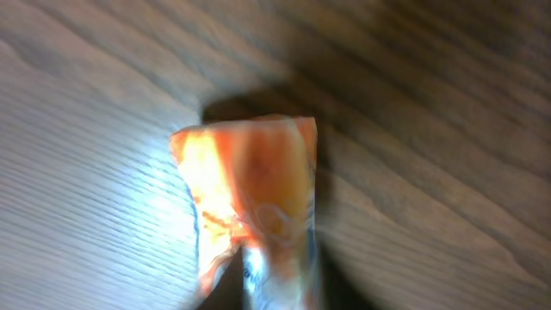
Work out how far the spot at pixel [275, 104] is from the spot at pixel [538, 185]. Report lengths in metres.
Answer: roughly 0.141 meters
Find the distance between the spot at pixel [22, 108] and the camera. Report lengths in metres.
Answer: roughly 0.127 meters
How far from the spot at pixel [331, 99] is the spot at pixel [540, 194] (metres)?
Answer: roughly 0.122 meters
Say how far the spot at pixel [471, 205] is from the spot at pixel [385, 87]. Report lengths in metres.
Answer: roughly 0.080 meters
